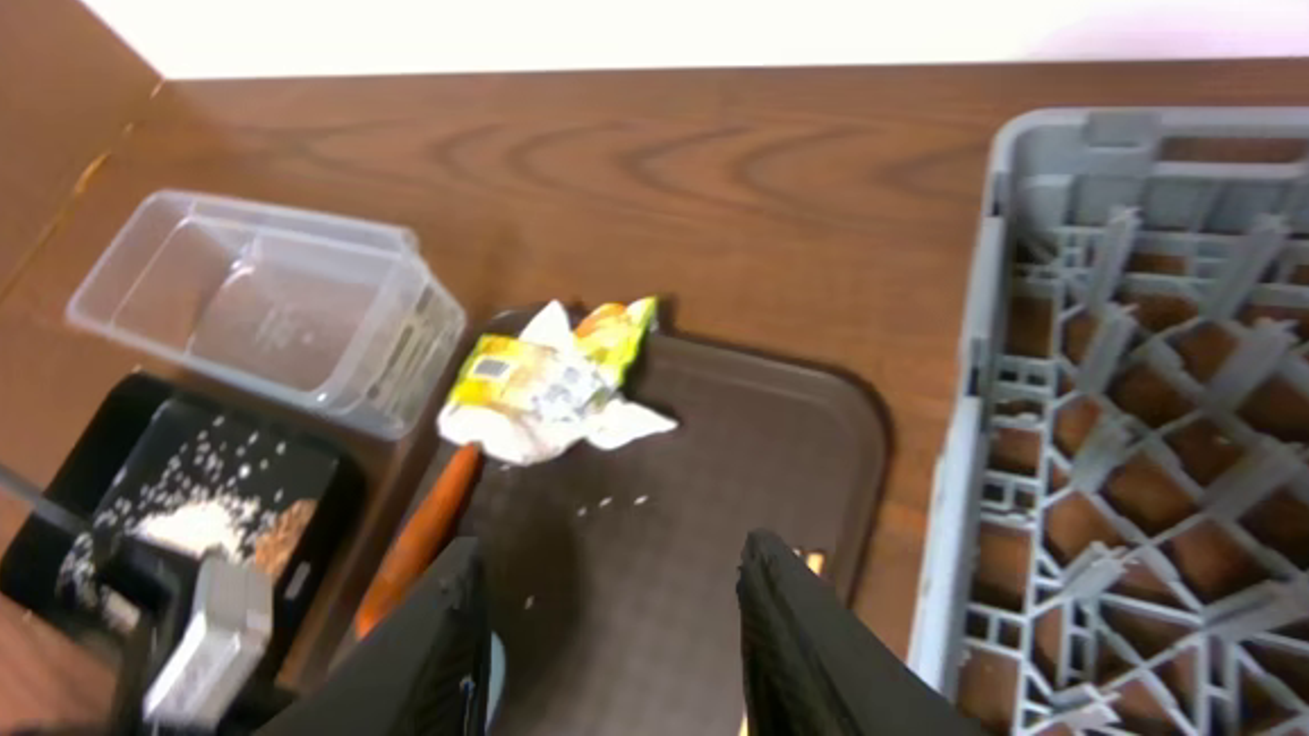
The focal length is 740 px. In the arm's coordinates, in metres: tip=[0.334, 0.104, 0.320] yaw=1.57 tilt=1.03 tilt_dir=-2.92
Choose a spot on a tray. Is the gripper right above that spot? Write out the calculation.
Tray: pixel (610, 531)
Spot straight below the gripper: (851, 731)
Offset right in the picture: about -0.123 m
Offset up in the picture: about 0.109 m
Picture right, in the arm's axes = (cos(yaw), sin(yaw)) = (cos(1.57), sin(1.57)) = (0.001, 1.000)
Picture up, in the arm's axes = (-sin(yaw), cos(yaw)) = (-1.000, 0.001)
Move = offset right * picture right + offset up * picture up = -0.123 * (0.001, 1.000) + 0.109 * (-1.000, 0.001) = (-0.109, -0.123) m
Goal = tip + move = (0.334, 0.104) + (-0.109, -0.123) = (0.225, -0.019) m
Length of the move = sqrt((-0.109)^2 + (-0.123)^2) = 0.164 m
Lined up (within 0.02 m)? 0.164 >= 0.02, so no
